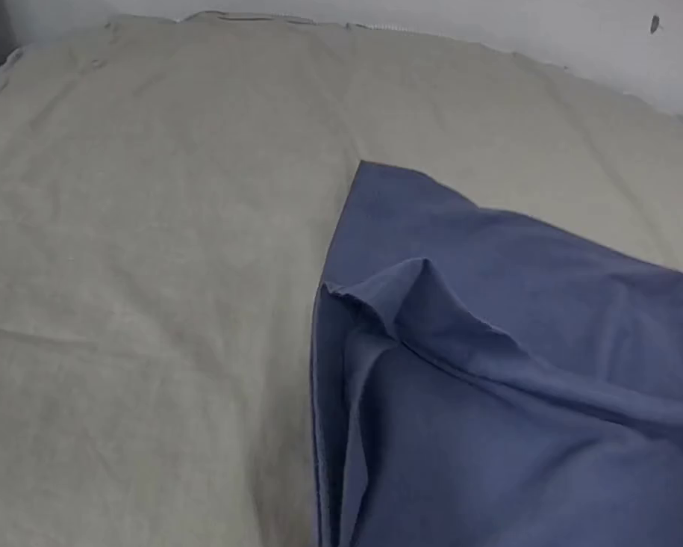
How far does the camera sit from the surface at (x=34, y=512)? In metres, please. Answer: 0.145 metres
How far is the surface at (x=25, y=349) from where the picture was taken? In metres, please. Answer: 0.207 metres
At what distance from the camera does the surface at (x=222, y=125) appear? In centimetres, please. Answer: 38.5 centimetres
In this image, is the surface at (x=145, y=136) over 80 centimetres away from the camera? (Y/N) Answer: N
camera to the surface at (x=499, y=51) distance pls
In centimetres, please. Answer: 74.2 centimetres
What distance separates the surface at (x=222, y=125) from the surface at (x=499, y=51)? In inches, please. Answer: 24.4 inches
